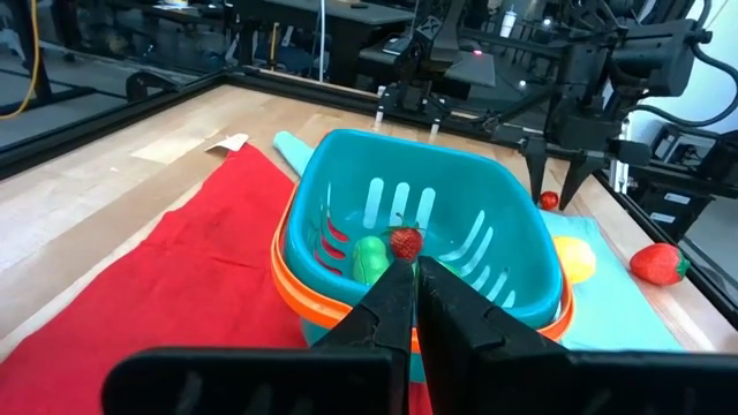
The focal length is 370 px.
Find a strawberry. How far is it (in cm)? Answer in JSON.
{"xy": [660, 264], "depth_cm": 38.1}
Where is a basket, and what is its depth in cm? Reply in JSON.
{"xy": [377, 176], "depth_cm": 37.0}
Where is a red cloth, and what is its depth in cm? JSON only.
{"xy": [186, 294], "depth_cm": 25.9}
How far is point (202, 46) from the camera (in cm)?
334.9
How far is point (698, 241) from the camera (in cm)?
265.8
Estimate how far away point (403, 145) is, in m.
0.35
